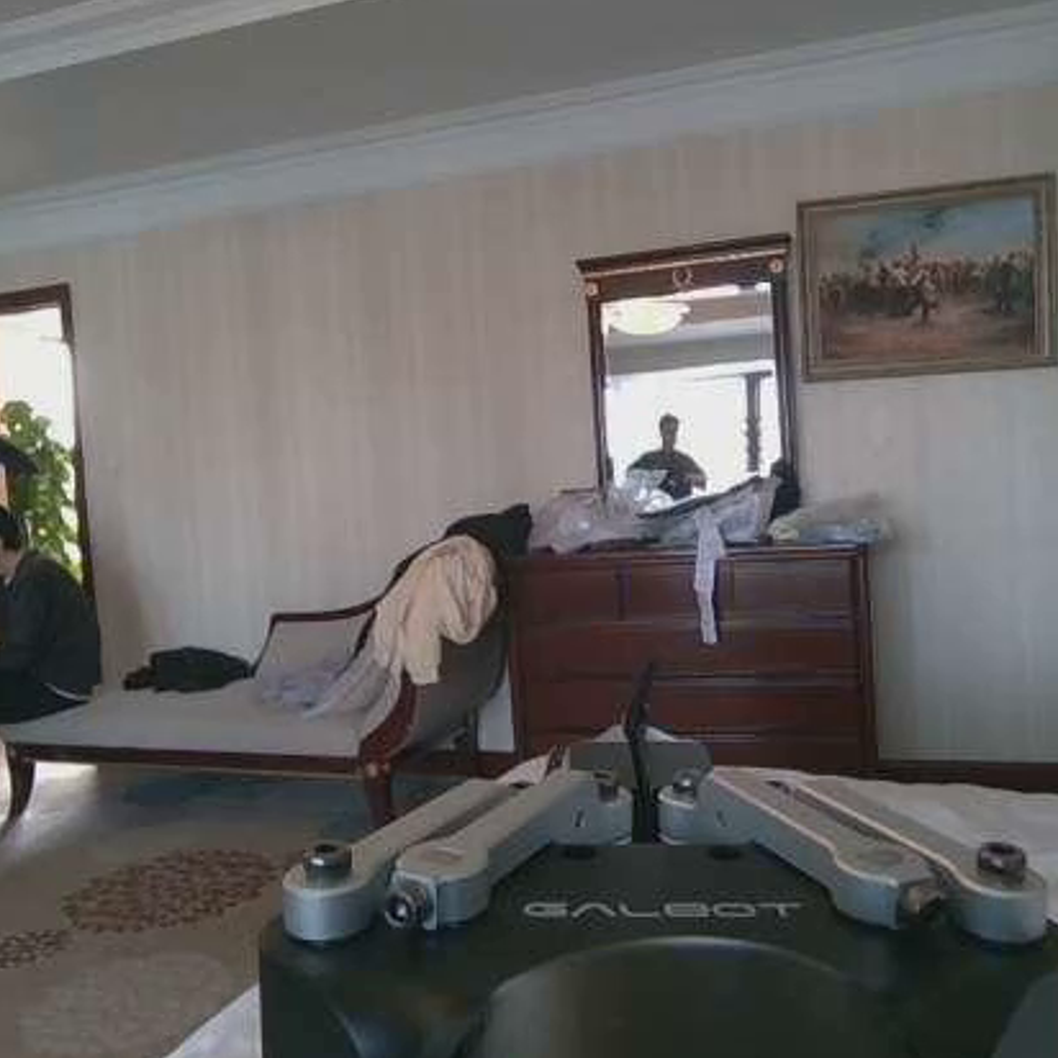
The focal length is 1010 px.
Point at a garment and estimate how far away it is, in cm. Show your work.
Pixel: (39, 615)
Edge pixels: (9, 669), (43, 556)
Apparent size = √((43 − 9)² + (669 − 556)²) = 118 px
Real size ≈ 42.1 cm
Depth = focal length × real size / apparent size = 1010 × 42.1 / 118 = 360.3 cm
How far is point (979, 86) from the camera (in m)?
3.252
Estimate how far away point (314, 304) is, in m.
4.061
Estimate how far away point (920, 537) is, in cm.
340.8
